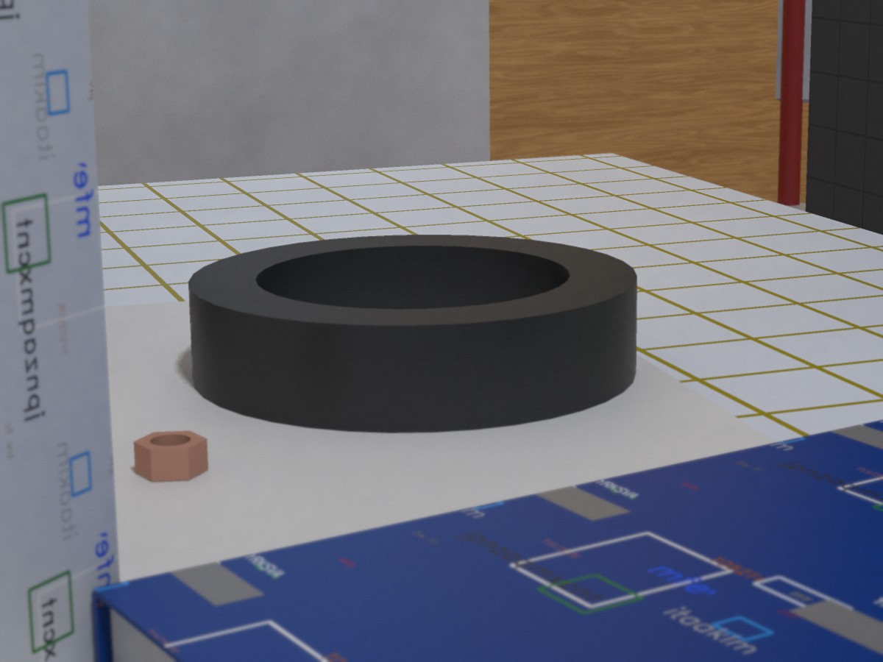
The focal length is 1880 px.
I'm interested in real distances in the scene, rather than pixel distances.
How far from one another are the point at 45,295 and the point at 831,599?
0.12m

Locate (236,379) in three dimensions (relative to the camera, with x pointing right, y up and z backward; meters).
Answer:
(-0.046, -0.011, -0.424)

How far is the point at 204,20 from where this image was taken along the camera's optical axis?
3.131 ft

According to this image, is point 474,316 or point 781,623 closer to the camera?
point 781,623

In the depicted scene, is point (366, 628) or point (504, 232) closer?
point (366, 628)

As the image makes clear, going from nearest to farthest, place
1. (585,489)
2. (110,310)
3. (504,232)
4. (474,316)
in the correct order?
(585,489) → (474,316) → (110,310) → (504,232)

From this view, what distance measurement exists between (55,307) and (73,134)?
0.03 m

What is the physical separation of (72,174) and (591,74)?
3.09m

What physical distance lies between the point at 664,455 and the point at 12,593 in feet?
0.53

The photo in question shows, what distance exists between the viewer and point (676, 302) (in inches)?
21.31

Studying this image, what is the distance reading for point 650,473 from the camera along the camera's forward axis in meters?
0.33

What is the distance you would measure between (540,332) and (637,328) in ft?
0.34

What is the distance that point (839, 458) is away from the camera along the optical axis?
339 mm

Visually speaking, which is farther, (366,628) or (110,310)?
(110,310)

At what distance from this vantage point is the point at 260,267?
467mm

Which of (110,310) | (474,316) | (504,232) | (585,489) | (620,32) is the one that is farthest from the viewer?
(620,32)

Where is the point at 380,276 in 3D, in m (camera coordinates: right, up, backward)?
(-0.016, 0.014, -0.493)

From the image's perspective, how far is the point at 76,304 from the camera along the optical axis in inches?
10.78

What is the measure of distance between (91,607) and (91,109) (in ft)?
0.25

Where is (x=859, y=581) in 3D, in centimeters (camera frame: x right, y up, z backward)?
(6.2, -3.7, -28.0)

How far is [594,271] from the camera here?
456 mm

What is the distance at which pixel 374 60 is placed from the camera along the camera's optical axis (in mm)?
989

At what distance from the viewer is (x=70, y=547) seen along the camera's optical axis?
0.28 m
